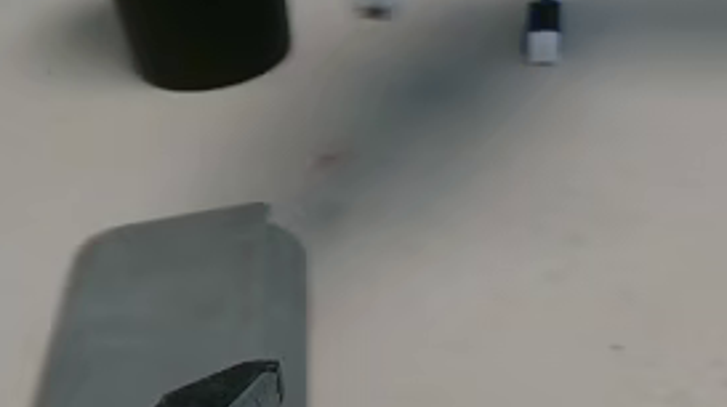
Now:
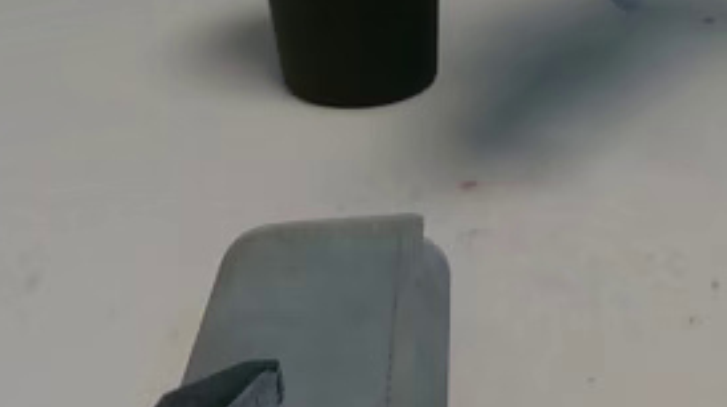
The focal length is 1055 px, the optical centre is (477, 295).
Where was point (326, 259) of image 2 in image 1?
[172, 258]
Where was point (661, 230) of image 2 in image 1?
[521, 186]
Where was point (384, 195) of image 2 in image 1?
[242, 178]
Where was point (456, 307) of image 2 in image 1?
[319, 288]
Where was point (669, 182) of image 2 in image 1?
[528, 136]
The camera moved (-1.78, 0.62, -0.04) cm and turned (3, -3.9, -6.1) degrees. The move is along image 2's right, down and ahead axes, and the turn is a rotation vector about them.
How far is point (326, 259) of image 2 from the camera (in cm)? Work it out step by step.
In image 1: (172, 258)
Lens distortion: small
Without the rotation = (172, 258) rotated by (-3, 3.9, 6.1) degrees = (251, 285)
Disparity in x = 251 - 326 = -75 px
Pixels from centre = 251 - 477 = -226 px
Depth = (focal length * move right - pixels from centre * move ahead) / disparity = (1055 * (-1.78) - (-226) * (-0.04)) / (-75) = (-1877.9 - 9.04) / (-75) = -1886.94 / (-75) = 25.2 cm
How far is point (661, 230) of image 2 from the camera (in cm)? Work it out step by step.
In image 1: (521, 186)
Lens distortion: small
Without the rotation = (521, 186) rotated by (-3, 3.9, 6.1) degrees = (601, 250)
Disparity in x = 601 - 661 = -60 px
Pixels from centre = 601 - 477 = 124 px
Depth = (focal length * move right - pixels from centre * move ahead) / disparity = (1055 * (-1.78) - 124 * (-0.04)) / (-60) = (-1877.9 - (-4.96)) / (-60) = -1872.94 / (-60) = 31.2 cm
